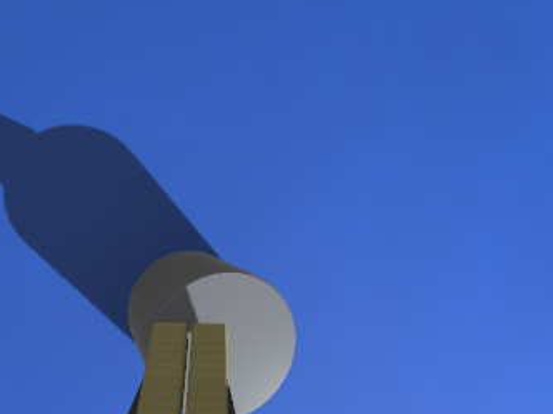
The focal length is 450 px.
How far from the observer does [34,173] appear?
11.9cm

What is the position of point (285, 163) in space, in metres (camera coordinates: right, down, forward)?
(0.002, -0.014, 0.152)

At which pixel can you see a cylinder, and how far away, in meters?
(219,301), 0.103 meters

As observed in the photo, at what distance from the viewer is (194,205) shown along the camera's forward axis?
13.9cm

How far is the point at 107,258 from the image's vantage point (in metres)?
0.128

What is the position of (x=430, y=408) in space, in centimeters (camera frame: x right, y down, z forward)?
(5.9, 7.9, 18.2)

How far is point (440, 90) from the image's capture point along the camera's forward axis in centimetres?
17.8

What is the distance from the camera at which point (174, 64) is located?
135 millimetres

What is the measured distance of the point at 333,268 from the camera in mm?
161

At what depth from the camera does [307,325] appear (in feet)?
0.516

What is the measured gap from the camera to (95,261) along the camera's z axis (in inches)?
4.97
